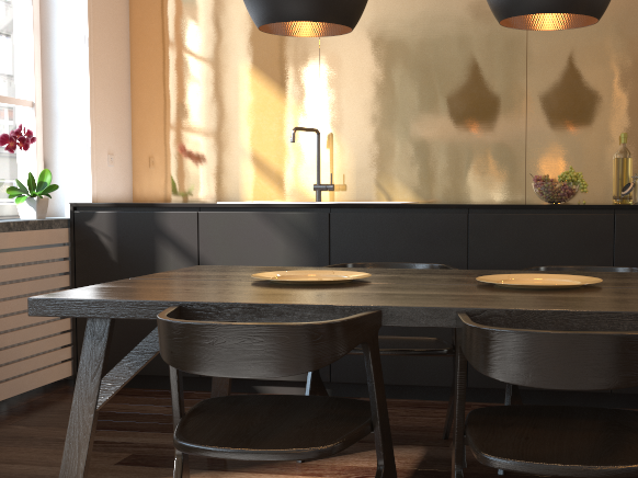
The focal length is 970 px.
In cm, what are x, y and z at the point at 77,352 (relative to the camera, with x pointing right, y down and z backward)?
(-116, 55, -477)

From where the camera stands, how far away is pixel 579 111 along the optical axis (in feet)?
15.6

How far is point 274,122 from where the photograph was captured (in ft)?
17.0

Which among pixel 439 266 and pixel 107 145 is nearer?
pixel 439 266

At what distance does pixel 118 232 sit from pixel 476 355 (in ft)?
9.85

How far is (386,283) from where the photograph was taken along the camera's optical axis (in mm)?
2793

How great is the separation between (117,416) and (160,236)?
0.90 meters

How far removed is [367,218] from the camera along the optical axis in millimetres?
4345

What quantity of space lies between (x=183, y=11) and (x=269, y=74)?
1.91 feet

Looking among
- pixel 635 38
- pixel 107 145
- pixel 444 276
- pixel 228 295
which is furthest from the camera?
pixel 107 145

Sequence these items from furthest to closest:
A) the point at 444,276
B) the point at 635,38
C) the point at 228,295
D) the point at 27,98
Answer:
the point at 27,98, the point at 635,38, the point at 444,276, the point at 228,295

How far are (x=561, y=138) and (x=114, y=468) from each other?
2.71 m

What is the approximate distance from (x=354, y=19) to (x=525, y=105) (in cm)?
224

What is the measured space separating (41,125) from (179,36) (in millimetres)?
880

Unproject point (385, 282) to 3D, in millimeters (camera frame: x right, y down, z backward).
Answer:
(194, 126, -2819)

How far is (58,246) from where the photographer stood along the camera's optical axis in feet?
16.3

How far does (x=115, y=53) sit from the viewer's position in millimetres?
5216

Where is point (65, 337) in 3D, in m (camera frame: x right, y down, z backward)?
(-1.20, 0.47, -4.72)

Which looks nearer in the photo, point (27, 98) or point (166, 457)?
point (166, 457)

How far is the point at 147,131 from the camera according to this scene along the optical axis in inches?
211

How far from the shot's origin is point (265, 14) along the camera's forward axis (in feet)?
8.98

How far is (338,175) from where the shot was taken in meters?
5.10

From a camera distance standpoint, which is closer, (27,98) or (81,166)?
(81,166)
